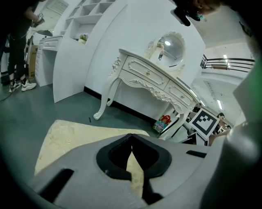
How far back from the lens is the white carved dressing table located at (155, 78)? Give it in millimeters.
462 mm
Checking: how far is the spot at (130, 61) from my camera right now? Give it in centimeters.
41.9 cm
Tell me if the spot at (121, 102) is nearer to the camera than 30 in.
no
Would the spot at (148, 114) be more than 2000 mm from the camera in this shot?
no
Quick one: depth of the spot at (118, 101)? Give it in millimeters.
1042 mm
